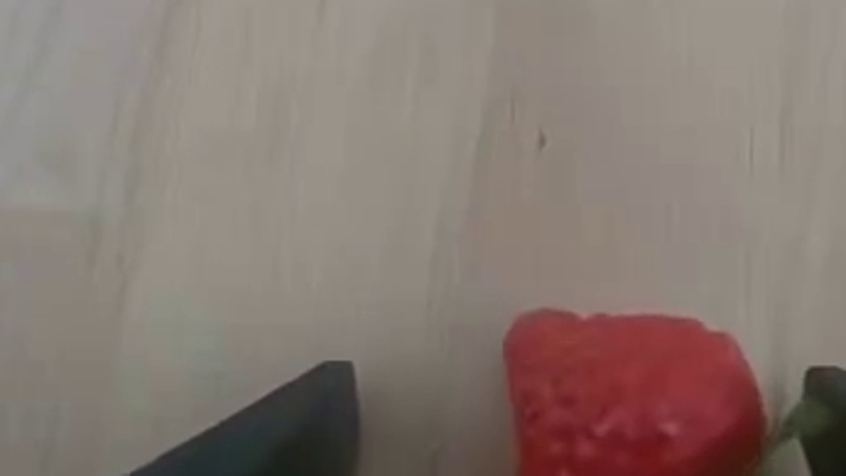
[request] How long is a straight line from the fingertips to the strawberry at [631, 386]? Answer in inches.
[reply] 0.6 inches
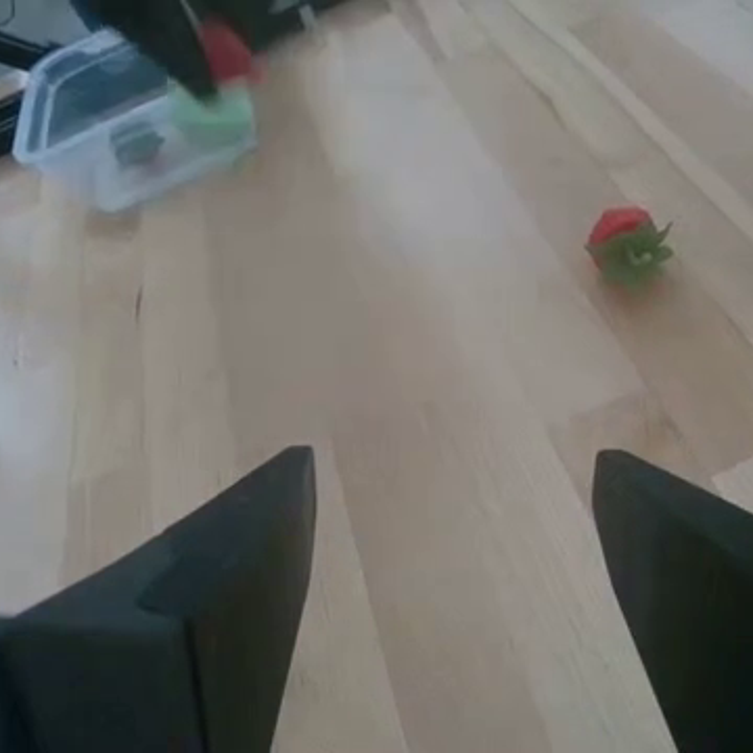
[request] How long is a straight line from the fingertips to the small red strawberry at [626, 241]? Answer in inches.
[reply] 9.6 inches
